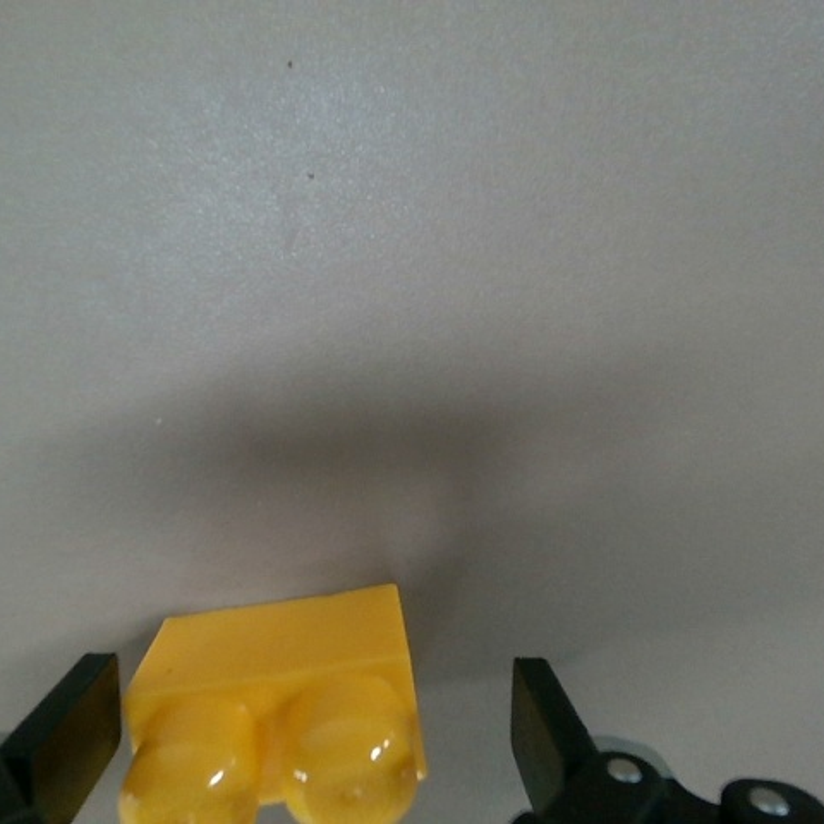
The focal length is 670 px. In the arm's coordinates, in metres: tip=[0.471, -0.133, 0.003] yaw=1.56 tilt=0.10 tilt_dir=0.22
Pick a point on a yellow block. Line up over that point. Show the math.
Yellow block: at (273, 711)
Going straight down, the gripper lands at: (318, 671)
Gap right in the picture ≈ -0.008 m
Gap up in the picture ≈ 0.006 m, after correcting for the viewing angle (in raw pixels, the point is below the landing spot)
Picture right, in the arm's axes = (cos(yaw), sin(yaw)) = (cos(1.56), sin(1.56)) = (0.011, 1.000)
Picture up, in the arm's axes = (-sin(yaw), cos(yaw)) = (-1.000, 0.011)
Move = gap right × picture right + gap up × picture up = -0.008 × (0.011, 1.000) + 0.006 × (-1.000, 0.011) = (-0.006, -0.008) m
Target = tip + move = (0.471, -0.133) + (-0.006, -0.008) = (0.465, -0.141) m
Distance to move = √((-0.006)² + (-0.008)²) = 0.010 m
Lined up before moving (within 0.02 m)? 0.010 < 0.02, so yes
